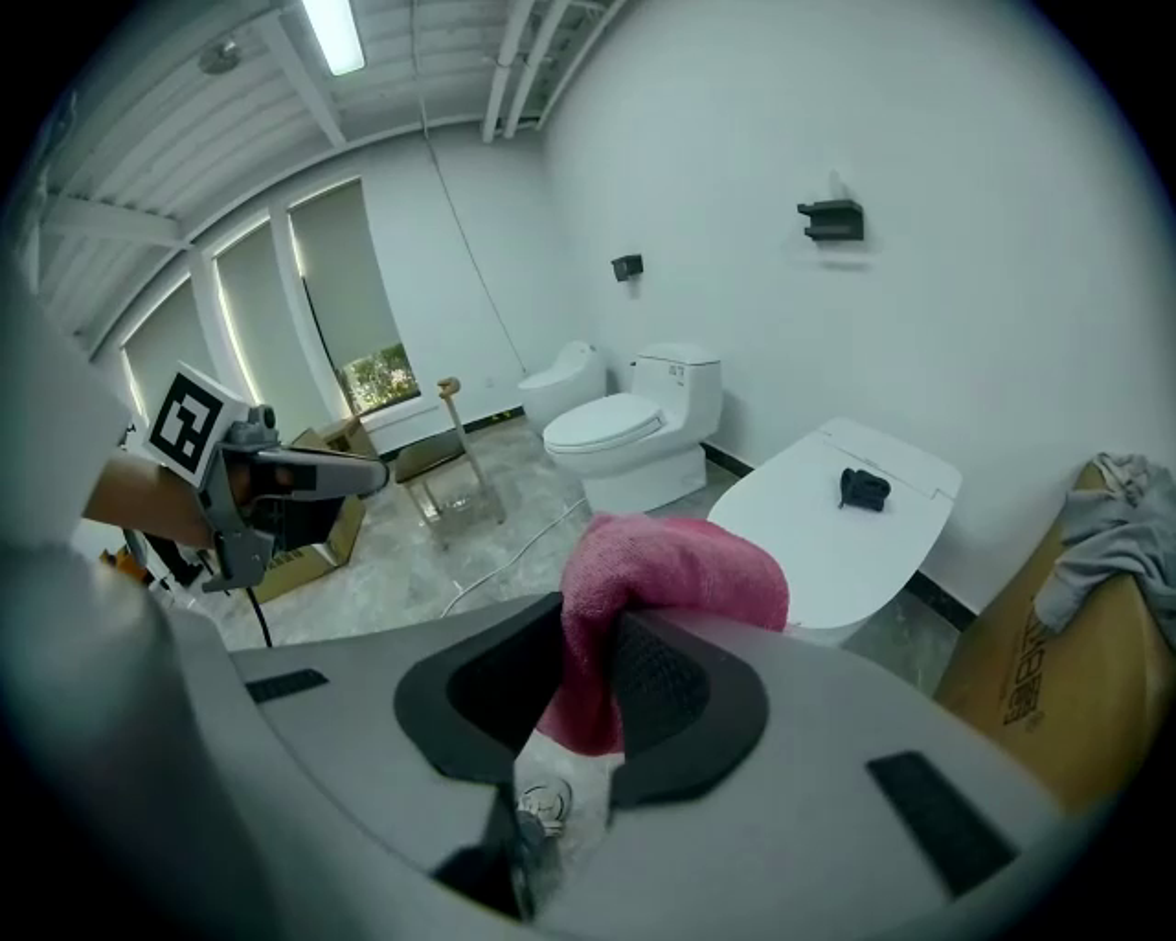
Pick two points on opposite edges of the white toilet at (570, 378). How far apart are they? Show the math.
Real size ≈ 64.0 cm
Edge pixels: (524, 407), (601, 360)
Size in the image = √((601 - 524)² + (407 - 360)²) = 90 px
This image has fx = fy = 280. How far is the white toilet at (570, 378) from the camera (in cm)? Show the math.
Depth = focal length × real size / size in the image = 280 × 64.0 / 90 = 199.1 cm
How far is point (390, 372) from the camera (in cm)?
215.5
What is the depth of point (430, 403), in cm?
229.0
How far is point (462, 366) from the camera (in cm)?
225.8
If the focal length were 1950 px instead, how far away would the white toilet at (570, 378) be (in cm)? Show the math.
Depth = focal length × real size / size in the image = 1950 × 64.0 / 90 = 1386.7 cm
